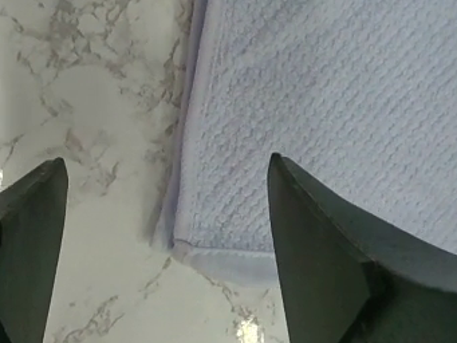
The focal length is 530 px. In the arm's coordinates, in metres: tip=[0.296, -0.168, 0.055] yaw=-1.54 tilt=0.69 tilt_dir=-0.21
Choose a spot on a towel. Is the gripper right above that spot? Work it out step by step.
Towel: at (394, 38)
Where the gripper would land: (139, 128)
Gap right in the image ≈ 0.103 m
Gap up in the image ≈ 0.032 m
Image right, in the arm's axes = (cos(yaw), sin(yaw)) = (cos(-1.54), sin(-1.54)) = (0.031, -1.000)
Image up, in the arm's axes = (-sin(yaw), cos(yaw)) = (1.000, 0.031)
Move = gap right * image right + gap up * image up = 0.103 * (0.031, -1.000) + 0.032 * (1.000, 0.031) = (0.035, -0.102) m
New position = tip + move = (0.296, -0.168) + (0.035, -0.102) = (0.331, -0.270) m
Distance to move = sqrt(0.035^2 + (-0.102)^2) = 0.108 m
Lined up (within 0.02 m)? 0.108 >= 0.02, so no
